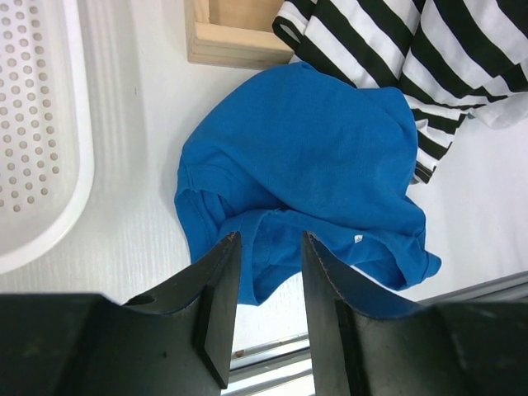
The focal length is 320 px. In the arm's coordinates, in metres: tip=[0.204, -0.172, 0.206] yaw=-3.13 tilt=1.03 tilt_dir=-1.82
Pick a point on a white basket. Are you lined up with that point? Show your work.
White basket: at (46, 153)
Spot straight below the gripper: (199, 235)
Offset right in the picture ≈ -0.136 m
Offset up in the picture ≈ 0.073 m
Picture right, in the arm's axes = (cos(yaw), sin(yaw)) = (cos(-3.13), sin(-3.13)) = (-1.000, -0.012)
Picture up, in the arm's axes = (-sin(yaw), cos(yaw)) = (0.012, -1.000)
Move = offset right · picture right + offset up · picture up = -0.136 · (-1.000, -0.012) + 0.073 · (0.012, -1.000) = (0.137, -0.071) m
New position = tip + move = (0.204, -0.172) + (0.137, -0.071) = (0.341, -0.243) m
Distance to move = √(0.137² + (-0.071)²) = 0.154 m
Lined up (within 0.02 m)? 0.154 ≥ 0.02, so no
